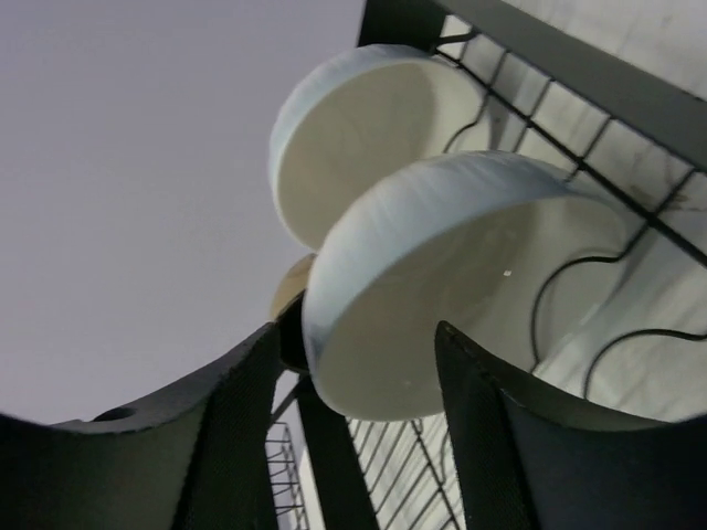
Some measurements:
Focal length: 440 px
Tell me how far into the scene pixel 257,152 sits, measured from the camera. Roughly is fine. 17 in
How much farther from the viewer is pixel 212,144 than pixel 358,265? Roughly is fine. 11 in
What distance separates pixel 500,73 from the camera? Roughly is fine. 9 in
